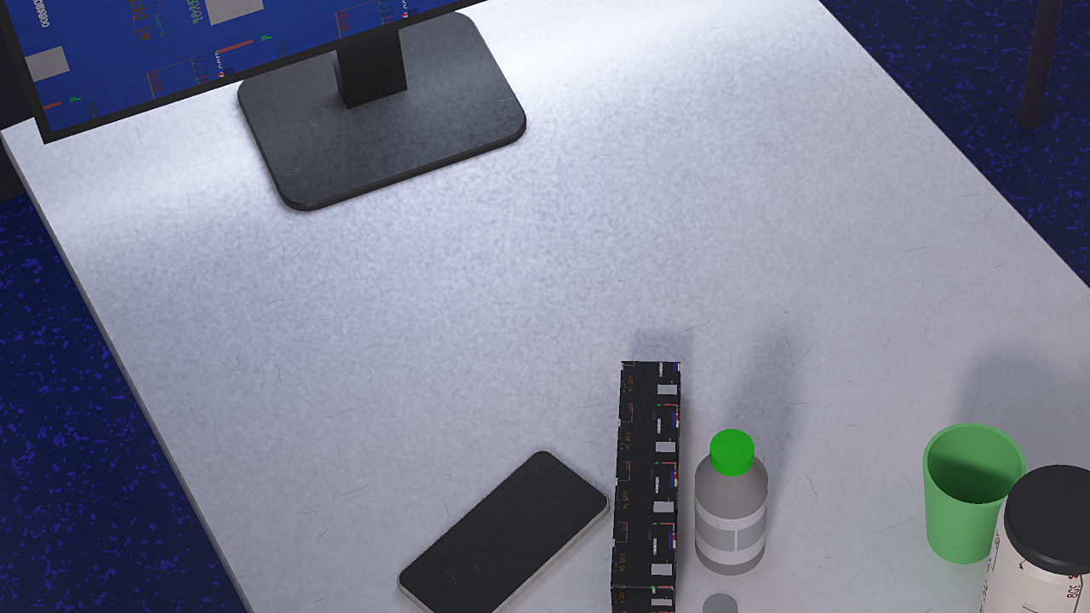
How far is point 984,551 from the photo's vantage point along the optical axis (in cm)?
145.8

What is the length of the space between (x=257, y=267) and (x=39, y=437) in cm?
93.8

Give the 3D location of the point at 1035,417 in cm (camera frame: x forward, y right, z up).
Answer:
(154.4, 36.7, -8.3)

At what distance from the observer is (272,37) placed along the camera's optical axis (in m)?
1.662

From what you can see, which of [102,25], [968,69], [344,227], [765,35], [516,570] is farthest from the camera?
[968,69]

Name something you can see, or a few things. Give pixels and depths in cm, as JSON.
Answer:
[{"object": "bottle", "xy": [731, 505], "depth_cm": 140.5}, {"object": "phone", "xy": [505, 539], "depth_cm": 149.5}]

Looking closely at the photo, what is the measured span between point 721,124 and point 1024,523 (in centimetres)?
53.6

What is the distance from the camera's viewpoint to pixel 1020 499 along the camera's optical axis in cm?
133.9

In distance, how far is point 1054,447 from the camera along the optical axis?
5.007 feet

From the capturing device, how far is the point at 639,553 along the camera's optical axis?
56.88 inches

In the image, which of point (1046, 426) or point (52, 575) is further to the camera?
point (52, 575)

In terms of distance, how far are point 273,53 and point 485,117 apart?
19.3 centimetres

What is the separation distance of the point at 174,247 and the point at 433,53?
11.42 inches

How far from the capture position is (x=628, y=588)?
1430 millimetres

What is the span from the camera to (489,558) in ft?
4.876

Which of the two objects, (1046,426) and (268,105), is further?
(268,105)

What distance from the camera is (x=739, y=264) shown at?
5.417ft

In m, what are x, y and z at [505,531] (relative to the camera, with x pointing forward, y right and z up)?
(1.499, -0.029, -0.164)
